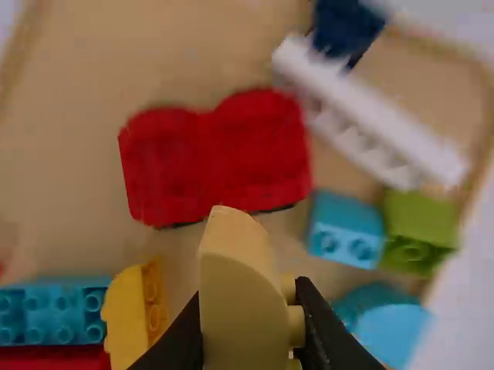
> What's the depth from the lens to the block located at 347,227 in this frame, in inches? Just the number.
5.6
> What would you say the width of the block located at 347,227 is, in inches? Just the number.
1.4
